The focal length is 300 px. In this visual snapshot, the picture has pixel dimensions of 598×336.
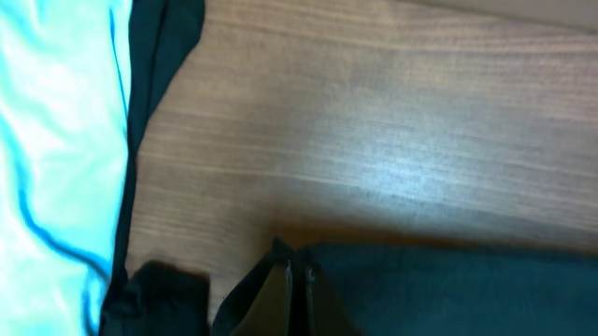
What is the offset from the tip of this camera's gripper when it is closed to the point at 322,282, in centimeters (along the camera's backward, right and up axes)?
(1.8, 0.7, 0.5)

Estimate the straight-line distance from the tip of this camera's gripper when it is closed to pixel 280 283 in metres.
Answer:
0.020

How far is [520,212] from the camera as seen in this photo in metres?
0.244

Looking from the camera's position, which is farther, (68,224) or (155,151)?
(155,151)

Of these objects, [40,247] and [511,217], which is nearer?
[40,247]

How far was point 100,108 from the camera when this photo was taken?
0.230 metres

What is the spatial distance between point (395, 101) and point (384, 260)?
0.131 metres

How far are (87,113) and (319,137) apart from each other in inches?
7.13

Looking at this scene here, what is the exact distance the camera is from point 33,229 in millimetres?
216

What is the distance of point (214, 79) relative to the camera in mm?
260

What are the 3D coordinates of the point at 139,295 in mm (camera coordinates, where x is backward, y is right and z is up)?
(-218, -117, -92)

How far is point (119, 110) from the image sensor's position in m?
0.232

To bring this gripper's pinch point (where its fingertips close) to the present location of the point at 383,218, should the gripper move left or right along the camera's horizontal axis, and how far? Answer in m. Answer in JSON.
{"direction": "right", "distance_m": 0.068}

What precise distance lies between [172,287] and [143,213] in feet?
0.217

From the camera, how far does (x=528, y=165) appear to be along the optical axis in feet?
0.808

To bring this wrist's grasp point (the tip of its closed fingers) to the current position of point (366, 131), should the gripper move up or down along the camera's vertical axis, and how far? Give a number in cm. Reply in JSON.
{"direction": "up", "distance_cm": 6.5}

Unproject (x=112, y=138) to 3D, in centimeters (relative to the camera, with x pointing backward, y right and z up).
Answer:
(-23.3, -14.6, 2.4)

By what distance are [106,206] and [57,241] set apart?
1.54 inches

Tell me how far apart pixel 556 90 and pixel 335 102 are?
0.184 metres

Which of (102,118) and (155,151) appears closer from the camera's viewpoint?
(102,118)

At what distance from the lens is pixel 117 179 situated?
23.6 cm

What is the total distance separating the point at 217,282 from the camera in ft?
0.811

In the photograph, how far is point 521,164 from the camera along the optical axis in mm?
246

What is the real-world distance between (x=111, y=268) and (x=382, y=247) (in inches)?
8.37

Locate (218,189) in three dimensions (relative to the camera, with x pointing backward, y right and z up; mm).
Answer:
(-253, -69, -17)
